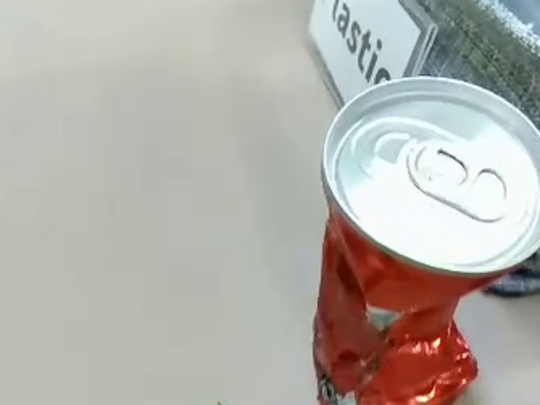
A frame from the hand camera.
Prompt: Is the surface at [271, 333] nearer the camera than the red can at [416, 278], or is it the reverse?
Response: the red can at [416, 278]

Prompt: how far away is the surface at [74, 249] from the surface at [535, 312]
Give it in cm. Roughly is fine. Spell it out.
Response: twenty-two centimetres

Prompt: What's the z-distance of the surface at [273, 273] from the camera, in cm? Roughly is fine. Spell it out.
Response: twenty-five centimetres

